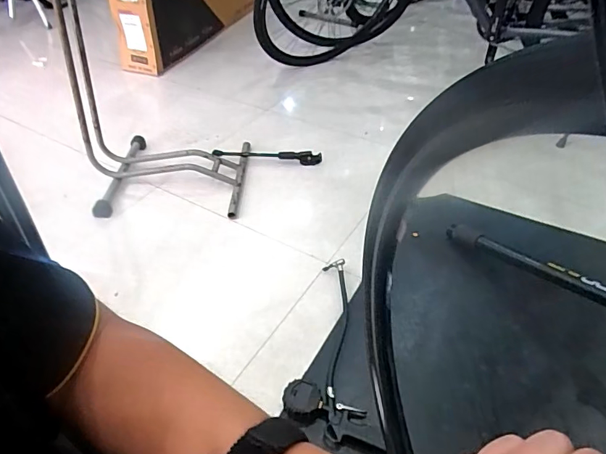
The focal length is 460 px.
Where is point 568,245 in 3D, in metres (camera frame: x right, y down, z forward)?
(0.651, 0.043, 1.176)

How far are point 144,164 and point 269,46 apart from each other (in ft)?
3.073

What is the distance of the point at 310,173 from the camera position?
57.78 inches

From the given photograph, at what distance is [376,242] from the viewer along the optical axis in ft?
1.798

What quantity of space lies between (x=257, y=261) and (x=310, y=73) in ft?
3.736

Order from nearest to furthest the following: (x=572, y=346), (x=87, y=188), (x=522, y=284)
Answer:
(x=572, y=346), (x=522, y=284), (x=87, y=188)

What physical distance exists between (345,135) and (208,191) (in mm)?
583

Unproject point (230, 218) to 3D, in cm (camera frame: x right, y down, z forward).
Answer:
(-20.6, -2.4, 127.4)

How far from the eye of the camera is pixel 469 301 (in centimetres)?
109.6

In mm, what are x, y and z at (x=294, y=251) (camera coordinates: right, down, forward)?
(-23, 64, 1185)

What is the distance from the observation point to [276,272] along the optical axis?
117.0 centimetres

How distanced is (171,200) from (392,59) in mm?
1344

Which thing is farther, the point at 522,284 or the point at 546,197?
the point at 546,197

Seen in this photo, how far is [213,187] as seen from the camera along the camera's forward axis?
4.480 ft

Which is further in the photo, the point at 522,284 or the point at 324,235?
the point at 324,235

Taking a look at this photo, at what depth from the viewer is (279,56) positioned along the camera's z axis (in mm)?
2035

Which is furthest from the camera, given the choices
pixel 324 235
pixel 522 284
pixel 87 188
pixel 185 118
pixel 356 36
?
pixel 356 36

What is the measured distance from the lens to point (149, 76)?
201.1 cm

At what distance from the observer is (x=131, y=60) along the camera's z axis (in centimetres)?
202.2

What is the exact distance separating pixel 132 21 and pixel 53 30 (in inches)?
34.29

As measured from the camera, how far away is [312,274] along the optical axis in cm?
114.0

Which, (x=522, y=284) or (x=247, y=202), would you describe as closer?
(x=522, y=284)

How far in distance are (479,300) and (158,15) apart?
180.0 centimetres
